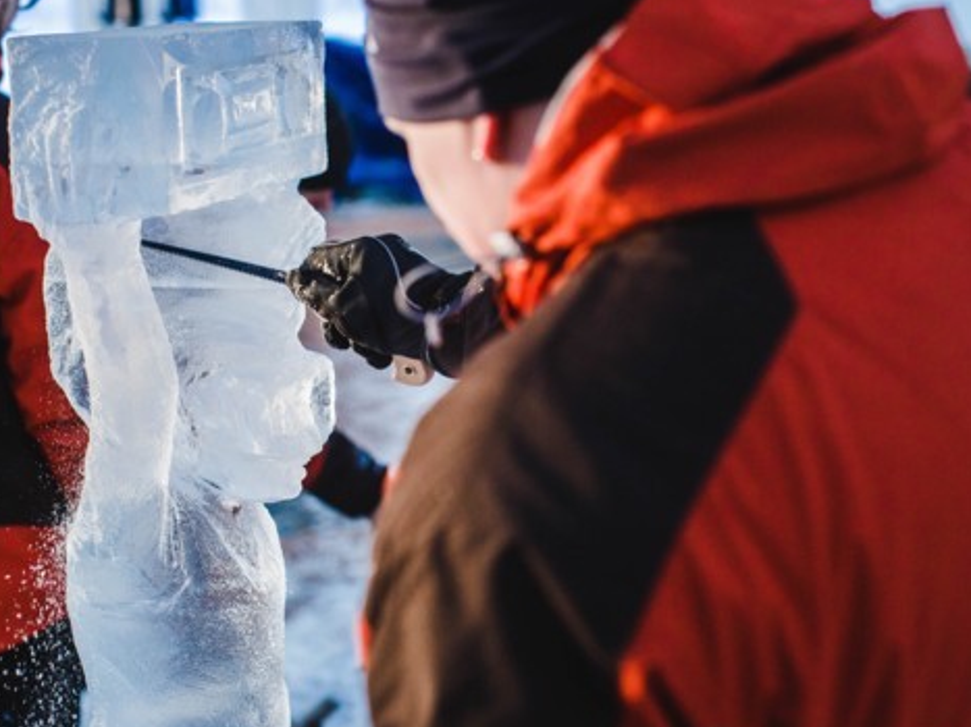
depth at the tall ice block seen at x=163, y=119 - 124 centimeters
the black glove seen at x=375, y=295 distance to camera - 139 centimeters
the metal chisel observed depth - 138 centimeters
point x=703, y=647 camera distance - 90 centimeters
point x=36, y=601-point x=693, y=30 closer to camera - Point x=693, y=30
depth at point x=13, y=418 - 158 centimeters
